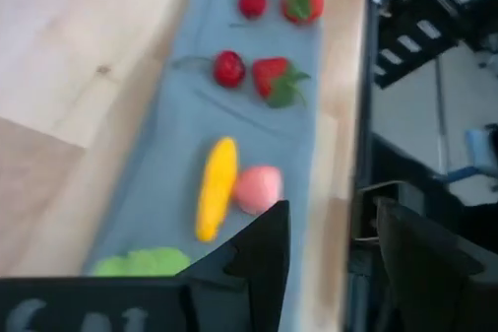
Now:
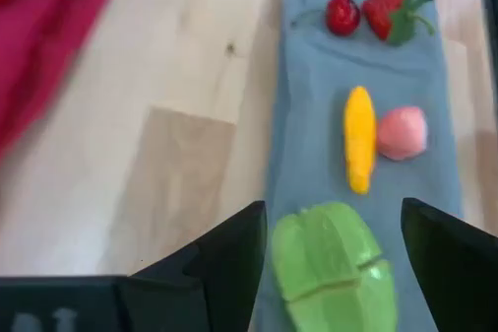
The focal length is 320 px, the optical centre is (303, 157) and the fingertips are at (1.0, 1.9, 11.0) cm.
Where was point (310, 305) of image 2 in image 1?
out of view
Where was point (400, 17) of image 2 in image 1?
[281, 84]
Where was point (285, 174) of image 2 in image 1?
[128, 211]
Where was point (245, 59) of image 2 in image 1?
[117, 84]
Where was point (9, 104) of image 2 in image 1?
out of view
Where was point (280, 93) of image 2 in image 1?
[145, 127]
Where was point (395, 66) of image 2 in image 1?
[269, 126]
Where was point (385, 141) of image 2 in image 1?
[241, 194]
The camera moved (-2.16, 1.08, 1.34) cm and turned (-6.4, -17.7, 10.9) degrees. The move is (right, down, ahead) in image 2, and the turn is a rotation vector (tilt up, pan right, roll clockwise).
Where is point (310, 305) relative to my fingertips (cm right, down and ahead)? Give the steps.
Match in image 1: out of view, so can't triangulate
Depth by eye ≈ 12.6 cm
Right of the camera = (x − centre x) × depth / focal length = (310 − 303) × 12.6 / 320 = 0.3 cm
Down from the camera = (y − centre y) × depth / focal length = (305 − 157) × 12.6 / 320 = 5.8 cm
From the fingertips = (right, down, depth) − fingertips = (0.3, 5.8, 12.6) − (1.0, 1.9, 11.0) = (-0.7, 3.9, 1.6) cm
Would the fingertips close on that exact spot? no
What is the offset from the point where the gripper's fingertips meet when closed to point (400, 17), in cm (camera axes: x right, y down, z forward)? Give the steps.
Match in image 1: (281, 84)
Lens distortion: small
Corrected for the turn = (281, 84) rotated by (6.4, 17.7, -10.9) degrees = (364, 39)
Shift in x = 364 − 400 = -36 px
Pixels from centre = 364 − 303 = 61 px
Depth = (focal length × move right − pixels from centre × move ahead) / shift = (320 × (-2.16) − 61 × 1.34) / (-36) = (-691.2 − 81.74) / (-36) = -772.94 / (-36) = 21.5 cm
Right of the camera = (x − centre x) × depth / focal length = (400 − 303) × 21.5 / 320 = 6.5 cm
Down from the camera = (y − centre y) × depth / focal length = (17 − 157) × 21.5 / 320 = -9.4 cm
From the fingertips = (right, down, depth) − fingertips = (6.5, -9.4, 21.5) − (1.0, 1.9, 11.0) = (5.5, -11.3, 10.5) cm
Would the fingertips close on that exact spot? no
